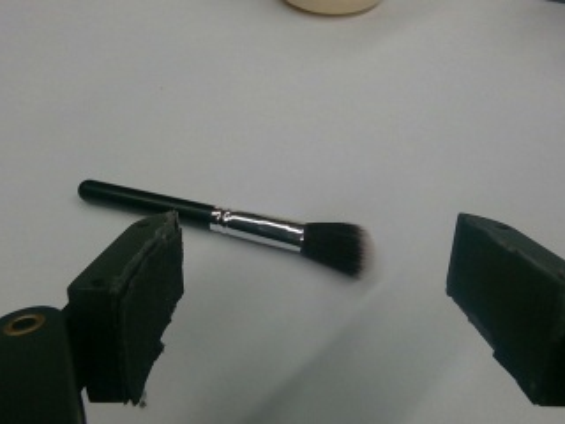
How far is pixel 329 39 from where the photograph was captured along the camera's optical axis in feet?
0.97

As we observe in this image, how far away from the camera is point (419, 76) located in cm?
27.2

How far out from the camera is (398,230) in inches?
7.79

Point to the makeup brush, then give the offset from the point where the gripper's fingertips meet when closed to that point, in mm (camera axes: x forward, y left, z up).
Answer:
(235, 227), offset (77, 33, 0)

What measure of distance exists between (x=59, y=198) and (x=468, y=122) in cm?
24.9

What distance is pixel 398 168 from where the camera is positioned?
22.2 cm

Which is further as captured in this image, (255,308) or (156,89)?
(156,89)

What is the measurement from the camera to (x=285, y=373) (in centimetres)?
15.7

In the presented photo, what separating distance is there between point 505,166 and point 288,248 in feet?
0.46

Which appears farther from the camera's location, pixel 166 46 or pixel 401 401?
pixel 166 46

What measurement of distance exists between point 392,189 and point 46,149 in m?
0.20

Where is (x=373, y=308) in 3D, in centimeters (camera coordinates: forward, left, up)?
(17.4, -4.1, -4.4)

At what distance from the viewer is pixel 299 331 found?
16.7 centimetres

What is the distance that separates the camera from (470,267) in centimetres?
8.9

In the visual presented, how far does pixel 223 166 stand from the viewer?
0.725 feet

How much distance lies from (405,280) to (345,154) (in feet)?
0.27

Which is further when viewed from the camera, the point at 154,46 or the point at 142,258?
the point at 154,46

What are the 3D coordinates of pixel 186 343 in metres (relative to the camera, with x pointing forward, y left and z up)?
(0.163, 0.041, -0.056)
